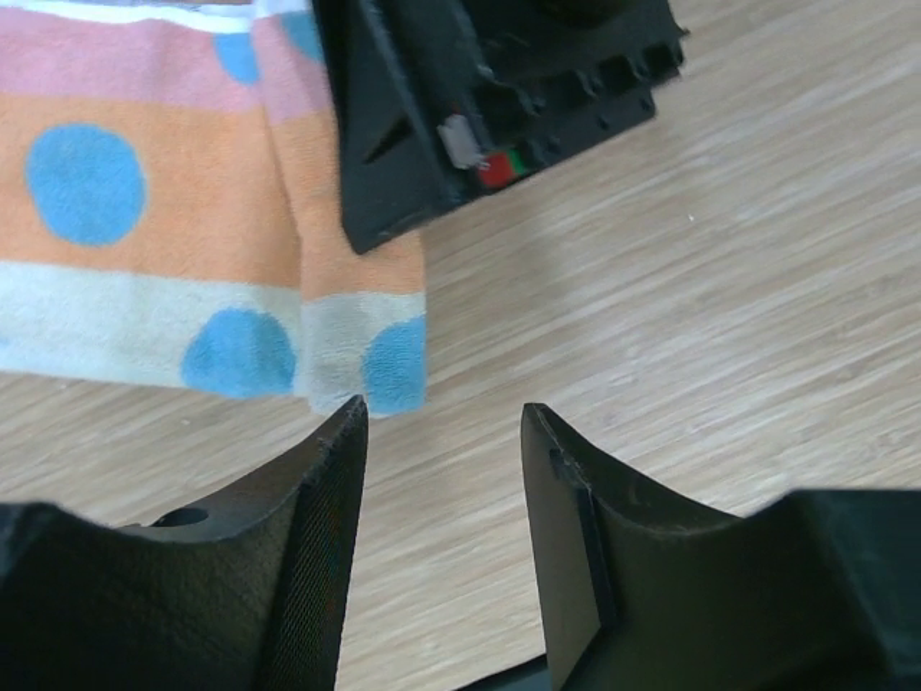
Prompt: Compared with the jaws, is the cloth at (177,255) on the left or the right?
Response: left

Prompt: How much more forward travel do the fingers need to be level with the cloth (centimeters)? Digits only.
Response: 8

